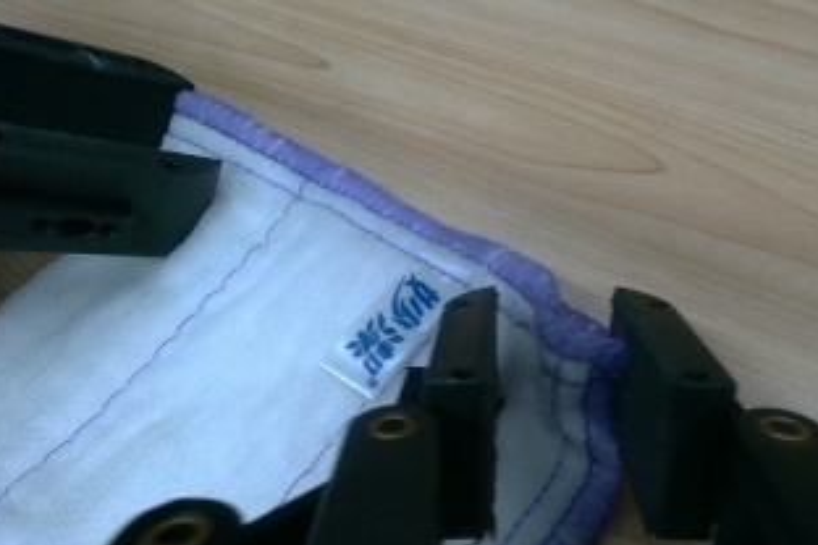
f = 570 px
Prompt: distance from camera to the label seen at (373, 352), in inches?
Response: 3.9 inches

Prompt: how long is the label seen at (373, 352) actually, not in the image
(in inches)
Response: 1.0 inches

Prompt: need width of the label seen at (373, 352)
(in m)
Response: 0.011 metres

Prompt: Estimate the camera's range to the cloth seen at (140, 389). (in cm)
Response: 10.2 centimetres

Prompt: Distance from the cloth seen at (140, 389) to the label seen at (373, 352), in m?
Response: 0.044 metres

